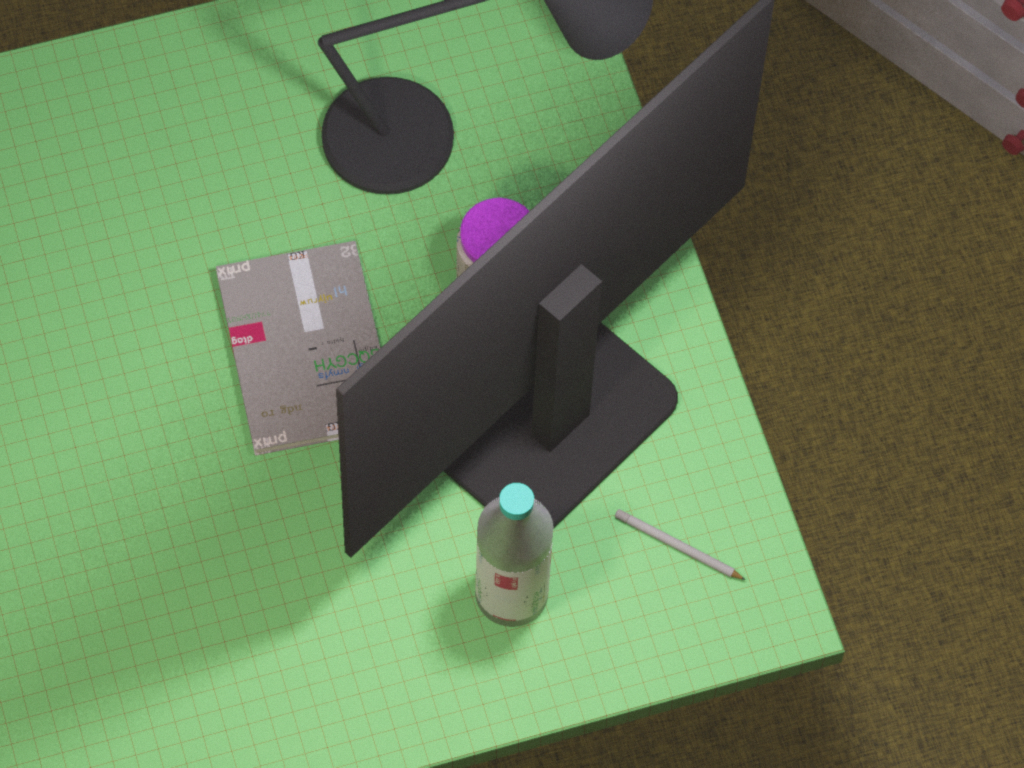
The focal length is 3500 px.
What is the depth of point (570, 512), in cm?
331.1
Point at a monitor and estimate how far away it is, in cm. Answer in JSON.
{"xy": [540, 308], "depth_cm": 310.3}
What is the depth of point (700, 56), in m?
3.021
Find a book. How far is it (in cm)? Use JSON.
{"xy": [297, 340], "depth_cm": 337.6}
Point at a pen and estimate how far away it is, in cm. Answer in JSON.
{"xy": [677, 544], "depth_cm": 329.2}
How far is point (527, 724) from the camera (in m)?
3.217
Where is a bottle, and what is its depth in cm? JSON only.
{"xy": [513, 557], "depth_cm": 312.5}
